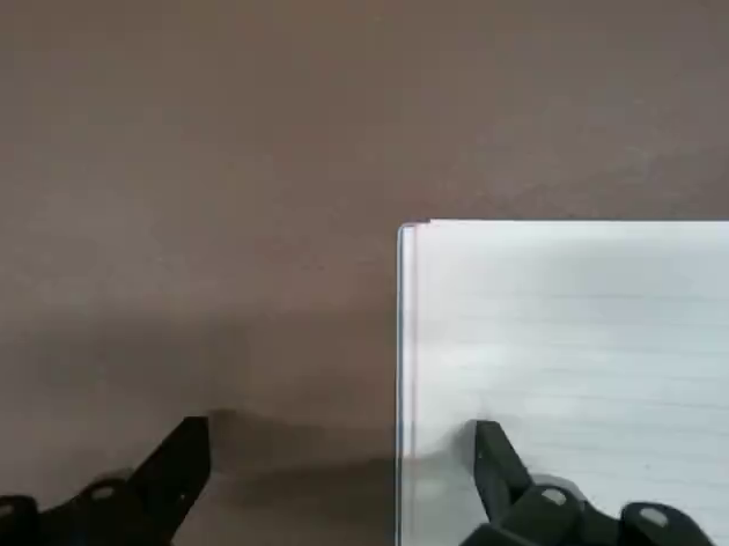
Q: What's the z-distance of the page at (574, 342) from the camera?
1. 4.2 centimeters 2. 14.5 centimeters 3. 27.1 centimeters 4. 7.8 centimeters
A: 2
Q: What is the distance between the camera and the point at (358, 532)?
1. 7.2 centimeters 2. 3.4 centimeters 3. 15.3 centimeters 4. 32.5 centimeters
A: 3
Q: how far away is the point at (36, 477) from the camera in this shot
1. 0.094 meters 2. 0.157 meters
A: 2
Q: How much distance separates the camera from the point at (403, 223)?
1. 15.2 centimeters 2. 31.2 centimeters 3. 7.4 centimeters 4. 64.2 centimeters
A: 1
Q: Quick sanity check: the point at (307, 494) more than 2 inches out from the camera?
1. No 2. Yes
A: 2
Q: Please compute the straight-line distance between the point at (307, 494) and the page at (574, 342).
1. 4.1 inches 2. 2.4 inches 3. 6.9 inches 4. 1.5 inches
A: 1
